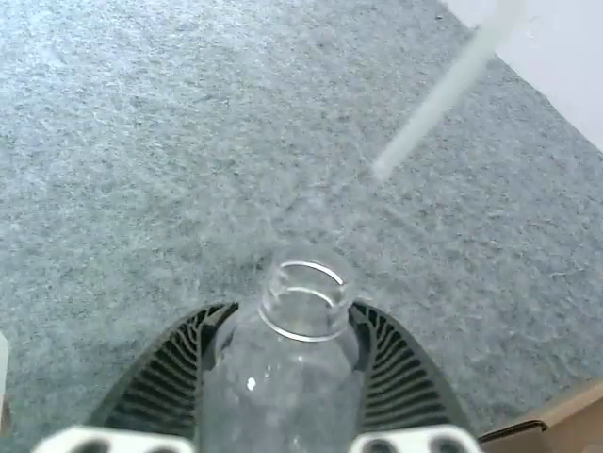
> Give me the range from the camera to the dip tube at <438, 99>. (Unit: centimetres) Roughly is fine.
Its depth is about 40 cm.
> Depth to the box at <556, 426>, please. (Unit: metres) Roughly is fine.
Roughly 0.18 m.
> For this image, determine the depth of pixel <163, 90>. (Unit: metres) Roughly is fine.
About 0.31 m.
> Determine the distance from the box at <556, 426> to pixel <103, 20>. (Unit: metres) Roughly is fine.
I get 0.40 m.
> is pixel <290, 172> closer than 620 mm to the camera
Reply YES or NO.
YES.
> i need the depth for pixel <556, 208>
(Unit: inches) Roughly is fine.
Roughly 14 in from the viewpoint.
